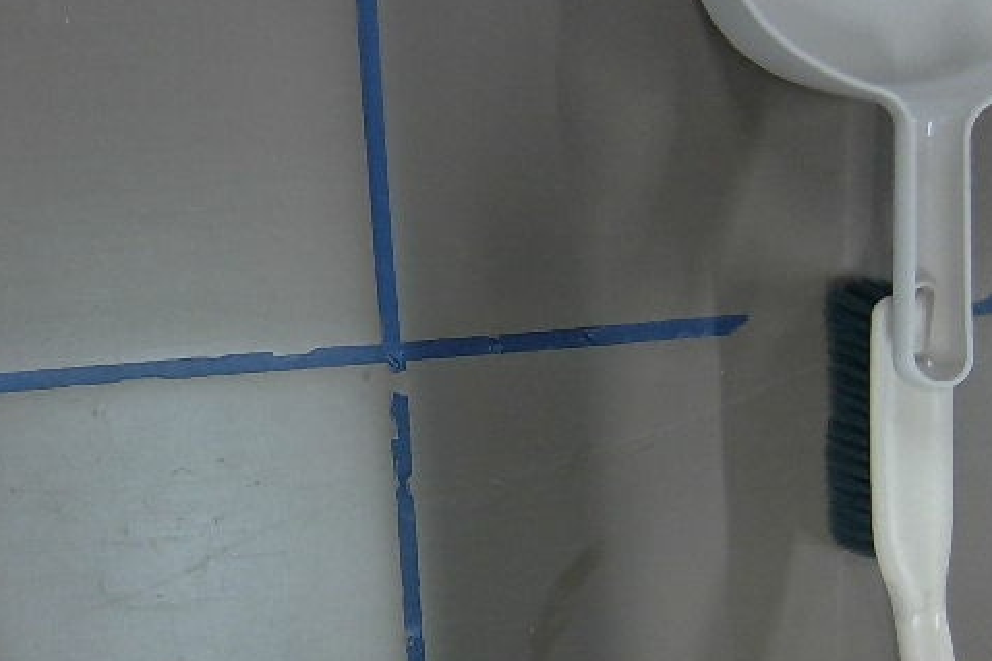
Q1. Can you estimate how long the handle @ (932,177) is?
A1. 11.9 cm

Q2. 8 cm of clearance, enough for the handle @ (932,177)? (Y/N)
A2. Y

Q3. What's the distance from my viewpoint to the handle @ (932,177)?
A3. 42.1 cm

